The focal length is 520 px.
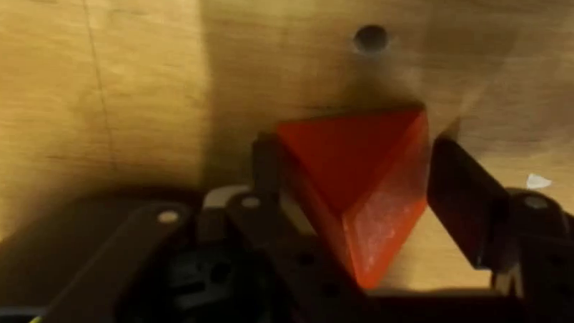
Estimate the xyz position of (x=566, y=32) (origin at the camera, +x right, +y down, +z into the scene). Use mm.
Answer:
(72, -33, 136)

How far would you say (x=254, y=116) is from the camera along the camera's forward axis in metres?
0.165

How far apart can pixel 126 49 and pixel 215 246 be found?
0.071 meters

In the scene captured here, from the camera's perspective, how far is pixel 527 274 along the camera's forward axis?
0.094 m

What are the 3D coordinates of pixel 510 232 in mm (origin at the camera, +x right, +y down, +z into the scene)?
(46, 15, 112)

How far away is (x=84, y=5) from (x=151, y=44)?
0.069 ft

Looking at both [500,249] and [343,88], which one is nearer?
[500,249]

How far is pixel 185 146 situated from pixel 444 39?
0.294ft

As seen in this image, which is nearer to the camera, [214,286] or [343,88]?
[214,286]

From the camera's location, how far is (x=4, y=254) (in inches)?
6.09

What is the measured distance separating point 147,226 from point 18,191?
0.395 ft

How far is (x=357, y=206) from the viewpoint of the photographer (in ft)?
0.454

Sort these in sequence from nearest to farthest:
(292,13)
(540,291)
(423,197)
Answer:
(540,291), (292,13), (423,197)

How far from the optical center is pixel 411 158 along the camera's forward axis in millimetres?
155

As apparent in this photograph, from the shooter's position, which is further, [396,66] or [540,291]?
[396,66]

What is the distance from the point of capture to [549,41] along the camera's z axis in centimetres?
13.8

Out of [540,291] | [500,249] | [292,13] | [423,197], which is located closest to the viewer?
[540,291]

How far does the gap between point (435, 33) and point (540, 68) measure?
3.1cm

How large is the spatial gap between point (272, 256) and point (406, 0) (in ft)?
0.252

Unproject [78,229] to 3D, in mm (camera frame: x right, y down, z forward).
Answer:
(-64, 21, 160)

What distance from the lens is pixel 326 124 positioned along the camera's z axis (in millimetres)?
160

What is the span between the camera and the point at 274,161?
0.147 m

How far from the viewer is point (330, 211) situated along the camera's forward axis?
140 millimetres
